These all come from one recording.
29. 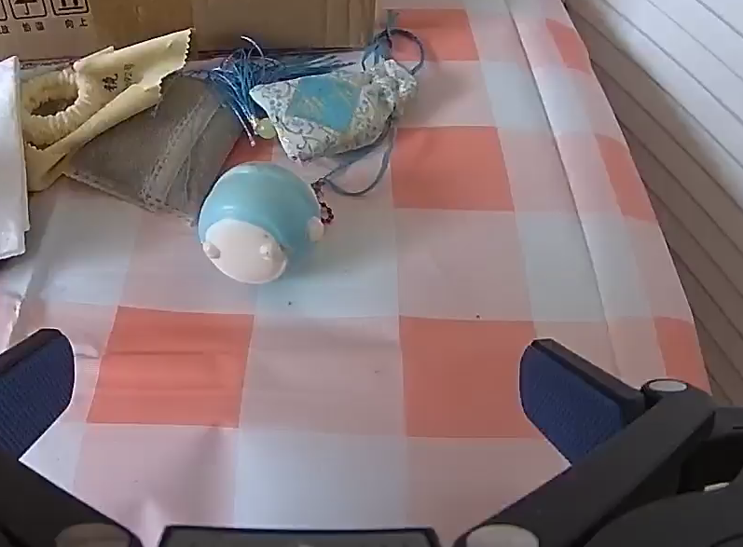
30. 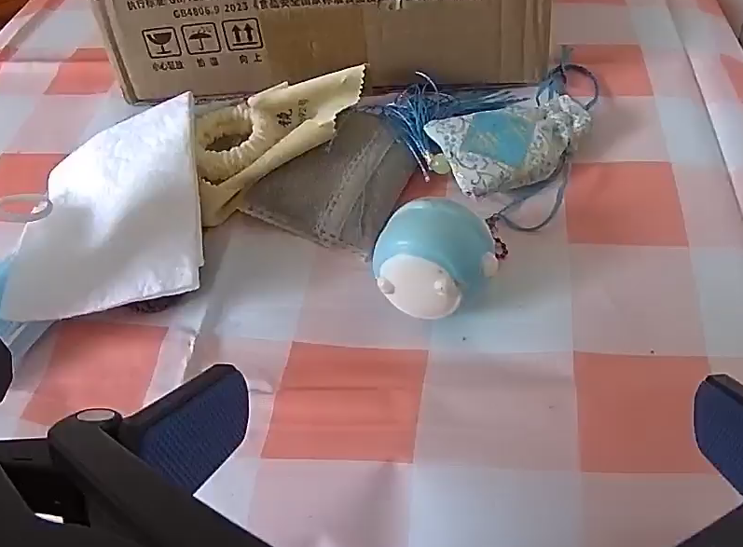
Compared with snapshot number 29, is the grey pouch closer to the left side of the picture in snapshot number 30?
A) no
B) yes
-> A)
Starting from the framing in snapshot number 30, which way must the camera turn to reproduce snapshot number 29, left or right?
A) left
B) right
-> B)
